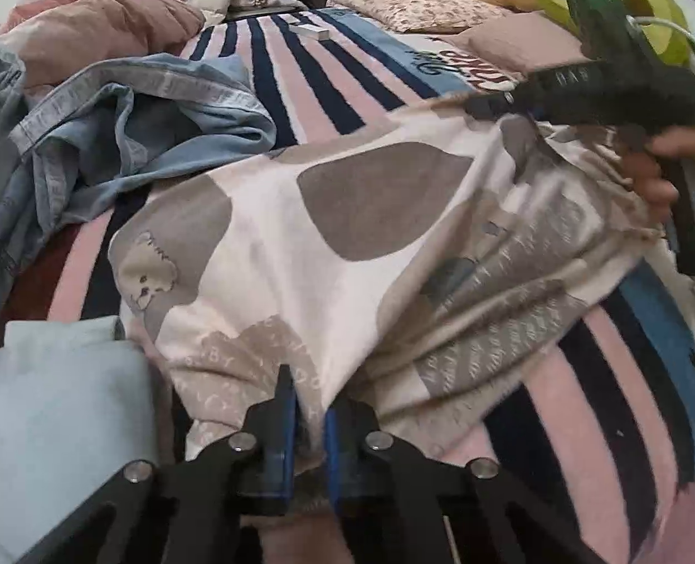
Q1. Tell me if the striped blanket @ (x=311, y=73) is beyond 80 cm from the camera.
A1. No

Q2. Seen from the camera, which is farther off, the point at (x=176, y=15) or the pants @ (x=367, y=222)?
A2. The point at (x=176, y=15)

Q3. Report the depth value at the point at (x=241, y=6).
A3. 126.2 cm

